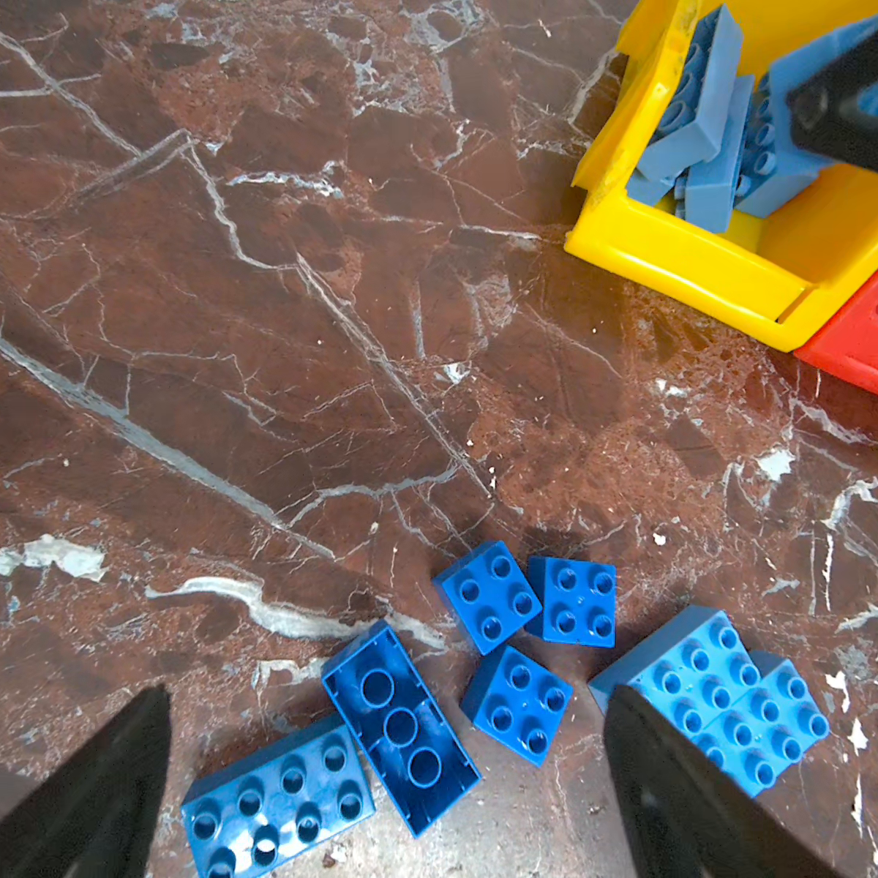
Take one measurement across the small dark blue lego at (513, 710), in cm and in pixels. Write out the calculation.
Real size ≈ 3.2 cm
Edge pixels: (495, 739), (542, 667)
Apparent size = sqrt((542 - 495)^2 + (739 - 667)^2) = 86 px
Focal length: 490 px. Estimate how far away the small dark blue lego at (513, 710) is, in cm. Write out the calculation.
Depth = focal length * real size / apparent size = 490 * 3.2 / 86 = 18.2 cm
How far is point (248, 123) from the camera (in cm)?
24.6
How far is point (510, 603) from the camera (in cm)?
20.1
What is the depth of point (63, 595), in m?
0.198
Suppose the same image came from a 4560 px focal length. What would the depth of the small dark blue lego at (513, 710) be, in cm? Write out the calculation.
Depth = focal length * real size / apparent size = 4560 * 3.2 / 86 = 169.7 cm
